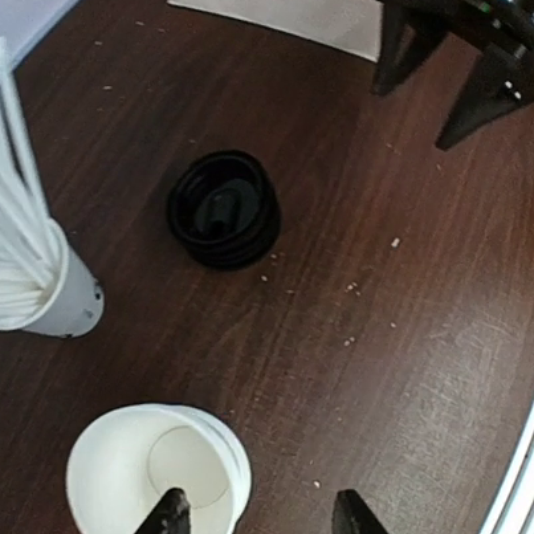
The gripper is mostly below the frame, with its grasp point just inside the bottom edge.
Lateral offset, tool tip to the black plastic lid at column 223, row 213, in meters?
left: 0.031 meters
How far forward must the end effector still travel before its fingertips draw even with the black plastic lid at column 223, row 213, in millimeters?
283 millimeters
